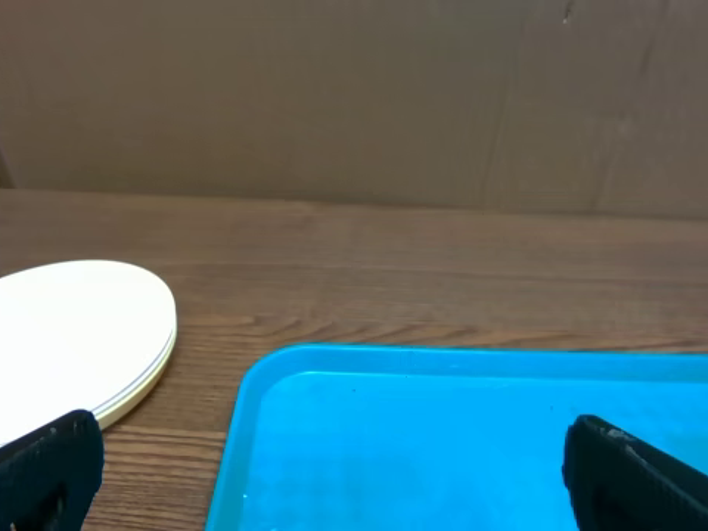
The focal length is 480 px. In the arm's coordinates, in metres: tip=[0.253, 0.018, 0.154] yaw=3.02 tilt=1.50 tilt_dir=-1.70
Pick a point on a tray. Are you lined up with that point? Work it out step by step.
Tray: at (393, 437)
Going straight down, the gripper lands: below the picture
Error right in the picture ≈ 0.045 m
Error up in the picture ≈ 0.138 m
Picture right, in the arm's axes = (cos(yaw), sin(yaw)) = (cos(3.02), sin(3.02)) = (-0.993, 0.121)
Picture up, in the arm's axes = (-sin(yaw), cos(yaw)) = (-0.121, -0.993)
Move = error right · picture right + error up · picture up = 0.045 · (-0.993, 0.121) + 0.138 · (-0.121, -0.993) = (-0.061, -0.132) m
Goal = tip + move = (0.253, 0.018) + (-0.061, -0.132) = (0.192, -0.114) m
Length of the move = √((-0.061)² + (-0.132)²) = 0.145 m
Lined up (within 0.02 m)? 0.145 ≥ 0.02, so no
